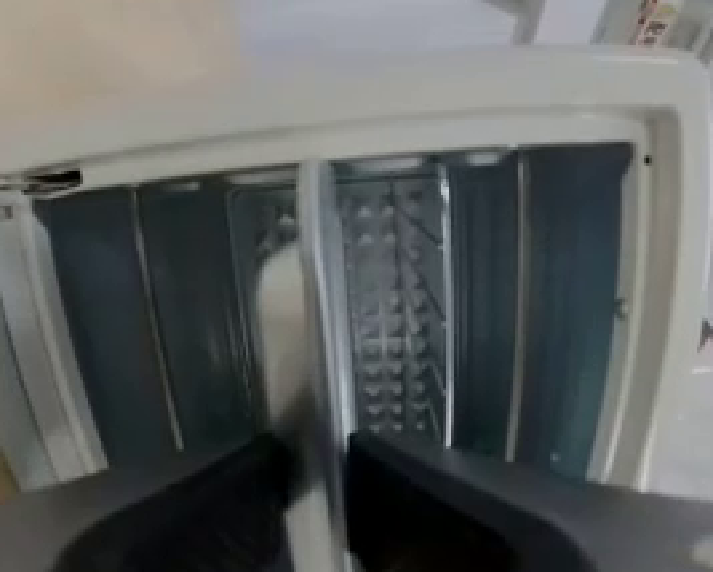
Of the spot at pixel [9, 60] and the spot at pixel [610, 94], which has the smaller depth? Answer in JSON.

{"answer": "spot at pixel [610, 94]"}

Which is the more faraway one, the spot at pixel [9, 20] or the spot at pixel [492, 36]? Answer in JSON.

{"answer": "spot at pixel [492, 36]"}

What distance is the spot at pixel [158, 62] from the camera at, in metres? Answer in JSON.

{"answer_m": 0.27}

